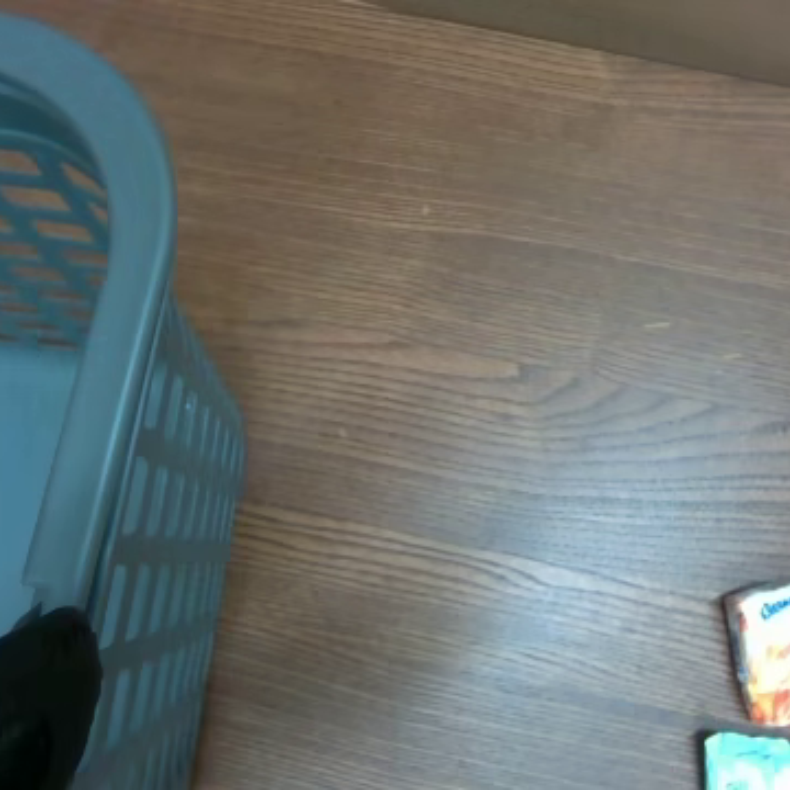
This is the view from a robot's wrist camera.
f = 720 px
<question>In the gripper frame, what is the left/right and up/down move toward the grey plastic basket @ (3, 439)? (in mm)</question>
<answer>left by 276, then down by 137</answer>
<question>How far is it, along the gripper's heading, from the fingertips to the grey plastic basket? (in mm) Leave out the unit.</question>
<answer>299</answer>
